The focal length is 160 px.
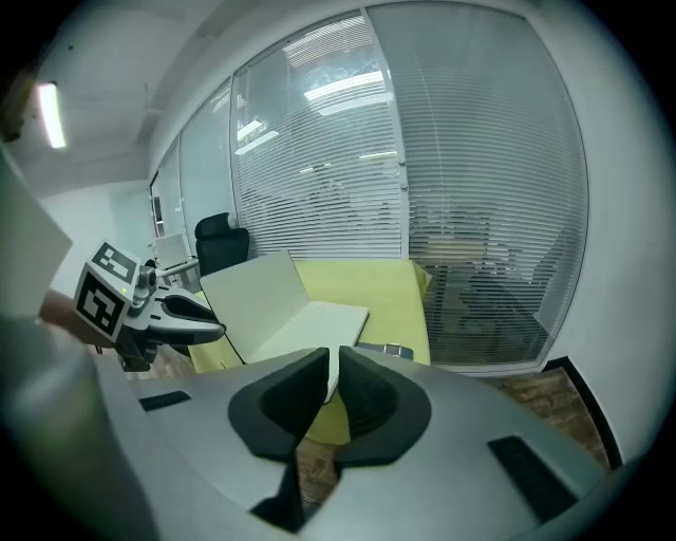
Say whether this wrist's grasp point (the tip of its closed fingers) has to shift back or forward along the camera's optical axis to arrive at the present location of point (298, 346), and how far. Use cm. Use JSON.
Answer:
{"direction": "forward", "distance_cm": 12.6}

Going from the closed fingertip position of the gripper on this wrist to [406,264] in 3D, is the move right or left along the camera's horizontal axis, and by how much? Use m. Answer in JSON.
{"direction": "right", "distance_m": 0.283}

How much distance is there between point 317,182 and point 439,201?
57.0 centimetres

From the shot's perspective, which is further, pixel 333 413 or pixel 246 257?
pixel 246 257

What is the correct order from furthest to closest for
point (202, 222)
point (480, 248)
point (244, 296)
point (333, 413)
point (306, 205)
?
1. point (202, 222)
2. point (306, 205)
3. point (480, 248)
4. point (244, 296)
5. point (333, 413)

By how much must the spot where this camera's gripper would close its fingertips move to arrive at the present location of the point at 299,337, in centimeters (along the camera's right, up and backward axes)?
(-5.8, -6.5, -14.7)

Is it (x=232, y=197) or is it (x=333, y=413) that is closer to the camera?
(x=333, y=413)

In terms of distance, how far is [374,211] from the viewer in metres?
0.681

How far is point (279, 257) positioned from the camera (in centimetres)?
32.7

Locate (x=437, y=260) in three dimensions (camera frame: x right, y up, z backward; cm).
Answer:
(45.2, 3.3, -65.4)

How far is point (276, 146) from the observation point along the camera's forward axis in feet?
2.431

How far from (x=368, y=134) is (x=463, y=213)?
537 millimetres

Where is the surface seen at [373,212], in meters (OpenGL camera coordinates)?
(0.159, 0.246, -0.684)

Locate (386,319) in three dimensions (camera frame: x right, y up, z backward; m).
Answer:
(0.094, -0.101, -0.297)

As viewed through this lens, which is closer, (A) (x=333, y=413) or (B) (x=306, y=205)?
(A) (x=333, y=413)

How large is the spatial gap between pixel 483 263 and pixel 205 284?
36.60 inches

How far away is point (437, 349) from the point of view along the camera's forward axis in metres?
0.780

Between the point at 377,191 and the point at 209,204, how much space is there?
132.6cm

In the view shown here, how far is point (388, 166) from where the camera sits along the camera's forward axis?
0.599 meters

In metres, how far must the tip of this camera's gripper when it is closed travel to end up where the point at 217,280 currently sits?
0.201

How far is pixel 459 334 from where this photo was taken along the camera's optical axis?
0.706m

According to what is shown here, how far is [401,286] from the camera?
42.9 centimetres

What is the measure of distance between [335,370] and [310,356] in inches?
4.36

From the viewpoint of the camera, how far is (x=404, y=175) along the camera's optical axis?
0.583 metres

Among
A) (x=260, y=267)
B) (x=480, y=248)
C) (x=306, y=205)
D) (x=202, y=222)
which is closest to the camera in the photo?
(x=260, y=267)

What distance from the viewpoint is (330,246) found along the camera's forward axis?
0.808 metres

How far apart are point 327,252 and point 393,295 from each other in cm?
49.8
